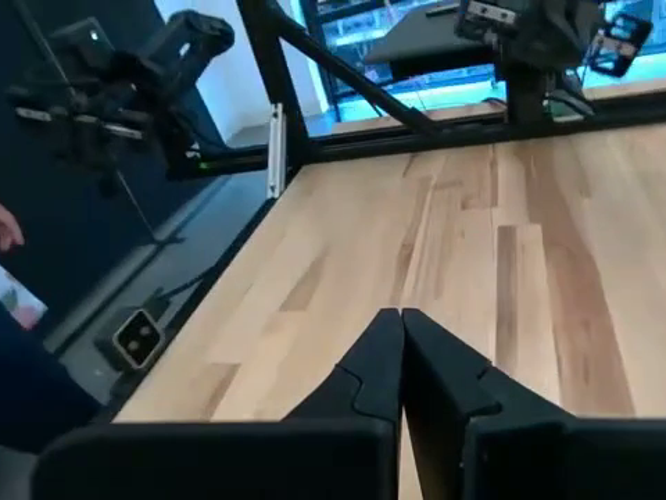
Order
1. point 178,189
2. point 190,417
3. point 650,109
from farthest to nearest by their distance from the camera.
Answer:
point 178,189 > point 650,109 > point 190,417

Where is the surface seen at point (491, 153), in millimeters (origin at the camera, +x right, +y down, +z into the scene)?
(226, -137, 624)

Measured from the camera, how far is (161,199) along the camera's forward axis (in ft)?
9.208

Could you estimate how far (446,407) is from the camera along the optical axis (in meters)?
0.066

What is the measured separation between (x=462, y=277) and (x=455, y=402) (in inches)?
15.01

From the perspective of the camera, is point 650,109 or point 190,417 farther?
point 650,109

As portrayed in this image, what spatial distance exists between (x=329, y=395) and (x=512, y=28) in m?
0.454

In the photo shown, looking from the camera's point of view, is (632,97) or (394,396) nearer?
(394,396)

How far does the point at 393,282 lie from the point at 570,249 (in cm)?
17.5

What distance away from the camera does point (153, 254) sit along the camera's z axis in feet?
8.752

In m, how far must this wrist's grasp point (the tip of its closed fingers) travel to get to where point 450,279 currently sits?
0.337

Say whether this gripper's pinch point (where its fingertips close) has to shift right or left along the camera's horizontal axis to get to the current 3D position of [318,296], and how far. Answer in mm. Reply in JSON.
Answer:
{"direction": "left", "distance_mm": 32}

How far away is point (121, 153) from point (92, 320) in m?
1.882

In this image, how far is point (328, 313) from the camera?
0.438m

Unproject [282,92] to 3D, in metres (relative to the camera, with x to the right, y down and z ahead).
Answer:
(-0.077, -0.244, 0.703)

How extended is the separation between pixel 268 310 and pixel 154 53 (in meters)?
0.548

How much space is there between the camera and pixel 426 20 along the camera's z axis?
1221 mm

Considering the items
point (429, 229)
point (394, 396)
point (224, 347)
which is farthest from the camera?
point (429, 229)

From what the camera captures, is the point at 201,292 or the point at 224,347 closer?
the point at 224,347

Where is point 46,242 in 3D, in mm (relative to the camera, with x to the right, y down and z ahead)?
(-1336, -35, 2178)

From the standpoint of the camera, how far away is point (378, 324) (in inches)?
3.69

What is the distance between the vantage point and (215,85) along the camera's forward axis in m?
3.535

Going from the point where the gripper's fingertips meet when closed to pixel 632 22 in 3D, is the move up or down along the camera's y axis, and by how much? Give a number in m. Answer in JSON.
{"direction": "up", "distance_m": 0.236}

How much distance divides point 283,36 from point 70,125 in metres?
0.319

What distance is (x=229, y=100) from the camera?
3684 millimetres

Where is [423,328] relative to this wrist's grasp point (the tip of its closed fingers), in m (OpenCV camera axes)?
(0.001, -0.003, -0.017)

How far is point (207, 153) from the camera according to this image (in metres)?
0.867
